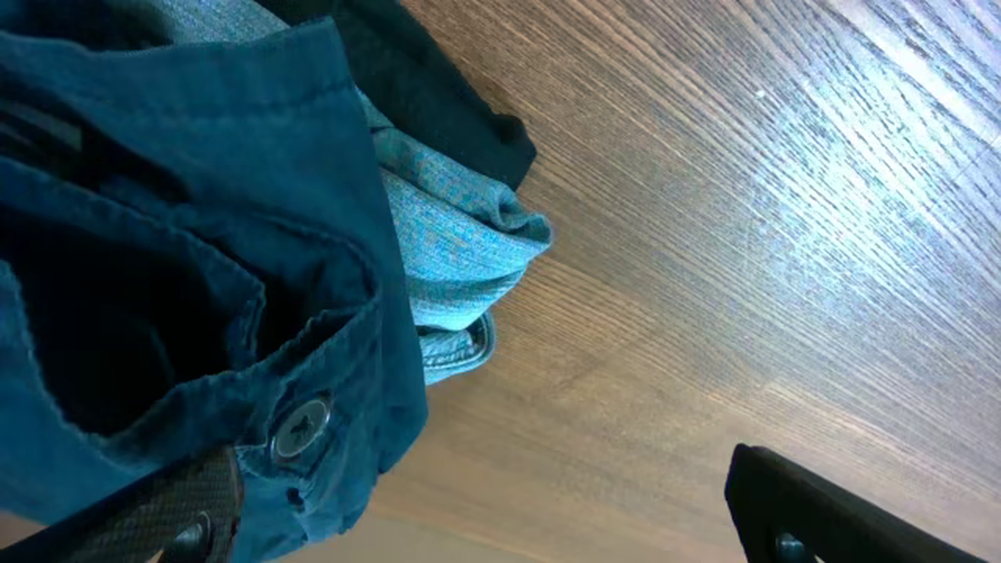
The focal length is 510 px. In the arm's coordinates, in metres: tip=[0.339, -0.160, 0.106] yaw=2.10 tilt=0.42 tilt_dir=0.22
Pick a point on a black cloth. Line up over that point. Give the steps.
Black cloth: at (430, 94)
Where the gripper would land: (544, 130)
Offset right in the picture ≈ -0.033 m
Offset up in the picture ≈ 0.021 m
Picture right, in the arm's axes = (cos(yaw), sin(yaw)) = (cos(2.10), sin(2.10)) = (-0.505, 0.863)
Picture up, in the arm's axes = (-sin(yaw), cos(yaw)) = (-0.863, -0.505)
Move = offset right × picture right + offset up × picture up = -0.033 × (-0.505, 0.863) + 0.021 × (-0.863, -0.505) = (-0.001, -0.039) m
New position = tip + move = (0.339, -0.160) + (-0.001, -0.039) = (0.338, -0.199) m
Length of the move = √((-0.001)² + (-0.039)²) = 0.039 m
Lined up to begin with (within 0.02 m)? 0.039 ≥ 0.02, so no
